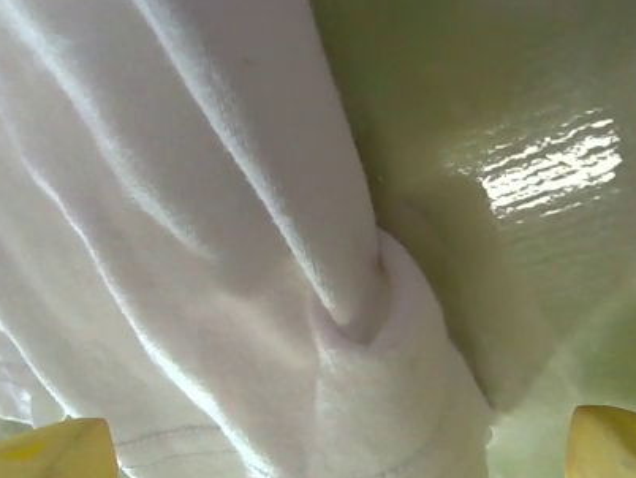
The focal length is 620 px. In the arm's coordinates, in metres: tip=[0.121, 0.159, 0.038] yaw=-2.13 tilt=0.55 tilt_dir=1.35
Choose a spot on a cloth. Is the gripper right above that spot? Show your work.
Cloth: at (94, 198)
Where the gripper would land: (353, 420)
Gap right in the picture ≈ -0.063 m
Gap up in the picture ≈ 0.016 m
Picture right, in the arm's axes = (cos(yaw), sin(yaw)) = (cos(-2.13), sin(-2.13)) = (-0.531, -0.848)
Picture up, in the arm's axes = (-sin(yaw), cos(yaw)) = (0.848, -0.531)
Move = gap right × picture right + gap up × picture up = -0.063 × (-0.531, -0.848) + 0.016 × (0.848, -0.531) = (0.047, 0.045) m
Target = tip + move = (0.121, 0.159) + (0.047, 0.045) = (0.168, 0.204) m
Length of the move = √(0.047² + 0.045²) = 0.065 m
Lined up (within 0.02 m)? 0.065 ≥ 0.02, so no
